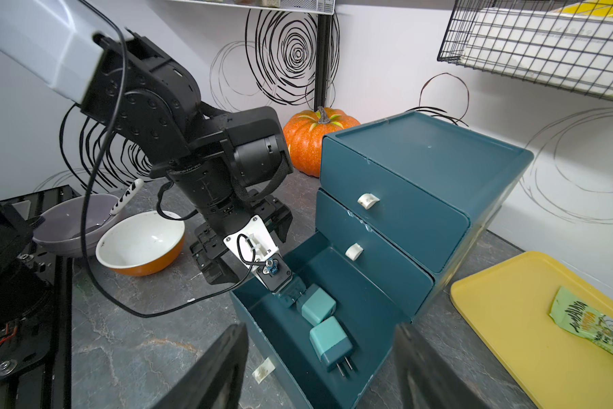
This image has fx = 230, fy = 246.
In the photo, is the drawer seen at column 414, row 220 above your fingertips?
yes
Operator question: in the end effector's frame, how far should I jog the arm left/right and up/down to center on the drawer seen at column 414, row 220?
right: 9.1 cm / down: 2.7 cm
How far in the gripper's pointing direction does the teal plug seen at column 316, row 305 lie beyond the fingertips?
16.8 cm
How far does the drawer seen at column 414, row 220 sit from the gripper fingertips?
16.3 cm
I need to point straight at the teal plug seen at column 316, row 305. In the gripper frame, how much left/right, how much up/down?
left: 0.6 cm / down: 17.9 cm
